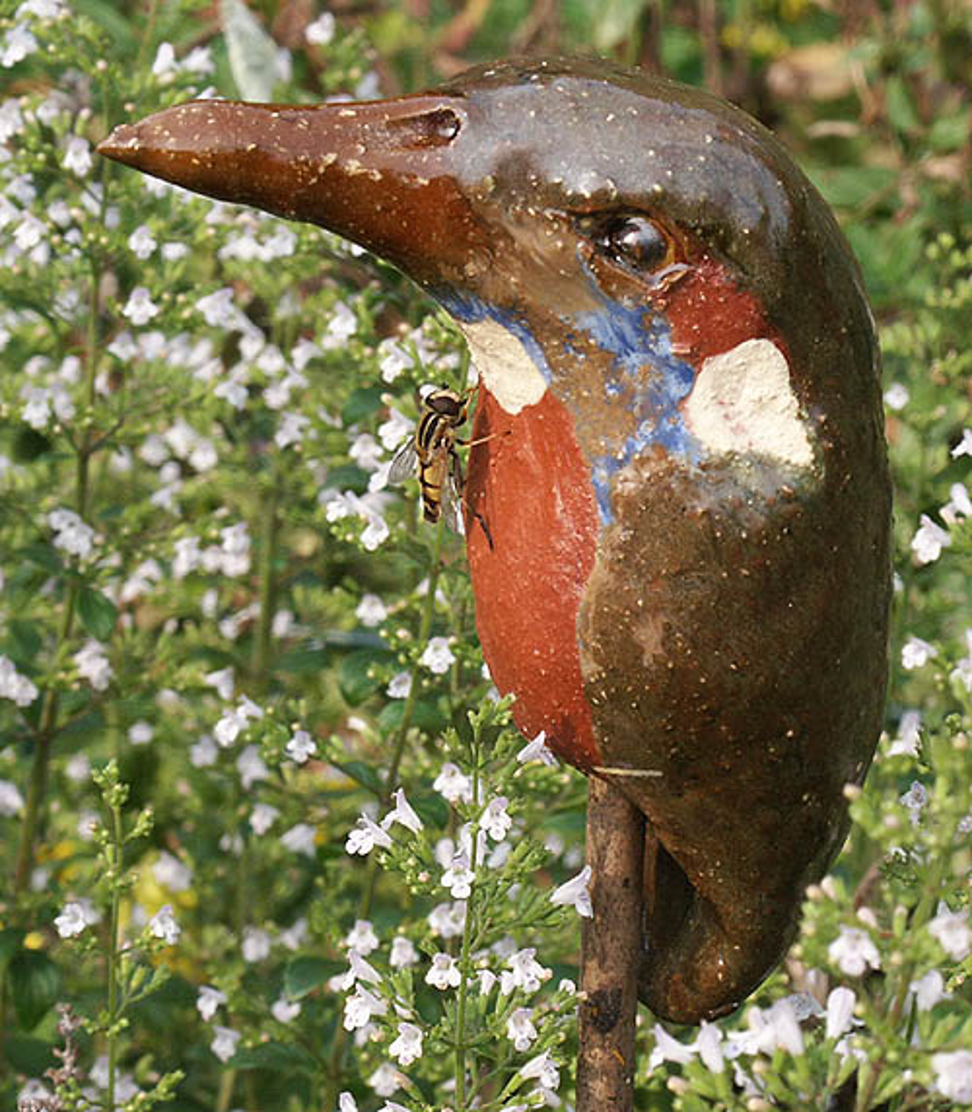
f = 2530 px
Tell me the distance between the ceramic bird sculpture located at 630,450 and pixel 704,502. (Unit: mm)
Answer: roughly 10 mm
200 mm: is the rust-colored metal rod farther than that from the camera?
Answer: yep
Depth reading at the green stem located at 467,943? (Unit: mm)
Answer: roughly 281 mm
